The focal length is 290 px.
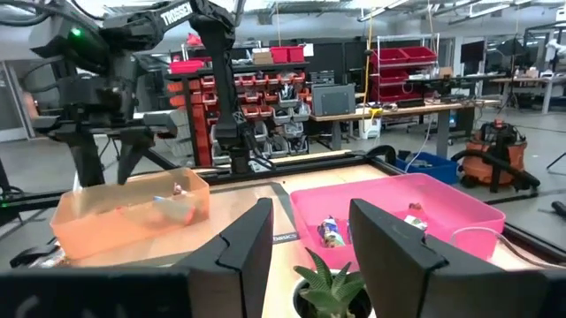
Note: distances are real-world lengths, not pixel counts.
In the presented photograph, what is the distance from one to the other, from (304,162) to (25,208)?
2.325ft

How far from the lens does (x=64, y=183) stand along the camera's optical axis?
2.981m

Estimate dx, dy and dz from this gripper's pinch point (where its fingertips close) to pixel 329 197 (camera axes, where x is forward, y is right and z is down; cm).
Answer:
(39.6, 7.0, 4.7)

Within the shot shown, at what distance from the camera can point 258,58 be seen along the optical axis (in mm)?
2301

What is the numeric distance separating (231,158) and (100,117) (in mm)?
393

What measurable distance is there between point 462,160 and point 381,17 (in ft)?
10.885

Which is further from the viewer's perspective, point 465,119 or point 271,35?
point 271,35

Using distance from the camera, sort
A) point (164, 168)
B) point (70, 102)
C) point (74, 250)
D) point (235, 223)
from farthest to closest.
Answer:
point (164, 168) → point (74, 250) → point (70, 102) → point (235, 223)

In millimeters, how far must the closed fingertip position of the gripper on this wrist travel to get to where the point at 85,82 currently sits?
382

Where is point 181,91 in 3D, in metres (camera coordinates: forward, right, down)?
(2.605, -0.934, -0.632)

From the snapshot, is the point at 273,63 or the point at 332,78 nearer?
the point at 273,63

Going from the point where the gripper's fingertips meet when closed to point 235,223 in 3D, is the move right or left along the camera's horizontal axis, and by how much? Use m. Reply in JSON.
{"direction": "left", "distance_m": 0.024}

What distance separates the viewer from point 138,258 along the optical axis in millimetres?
449

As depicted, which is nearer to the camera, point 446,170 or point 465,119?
point 446,170

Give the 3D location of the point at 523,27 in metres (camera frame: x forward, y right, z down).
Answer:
(4.906, 4.157, -2.303)

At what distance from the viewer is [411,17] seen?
4.971 meters

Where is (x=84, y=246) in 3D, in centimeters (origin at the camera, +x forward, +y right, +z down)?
(45.3, -31.9, 13.7)

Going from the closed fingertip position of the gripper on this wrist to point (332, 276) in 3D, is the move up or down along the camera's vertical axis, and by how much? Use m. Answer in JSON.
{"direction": "down", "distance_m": 0.090}

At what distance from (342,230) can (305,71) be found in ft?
6.906

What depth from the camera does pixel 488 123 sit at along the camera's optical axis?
2571 mm

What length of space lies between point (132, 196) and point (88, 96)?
11.14 inches

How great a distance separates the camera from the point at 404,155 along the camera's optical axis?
3.193 m

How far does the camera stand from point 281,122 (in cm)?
239.0

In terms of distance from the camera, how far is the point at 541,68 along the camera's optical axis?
4844 millimetres

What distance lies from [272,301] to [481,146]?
9.486 feet

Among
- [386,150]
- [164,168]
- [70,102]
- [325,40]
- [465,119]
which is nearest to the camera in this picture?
[70,102]

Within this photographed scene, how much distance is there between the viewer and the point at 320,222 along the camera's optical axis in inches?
20.12
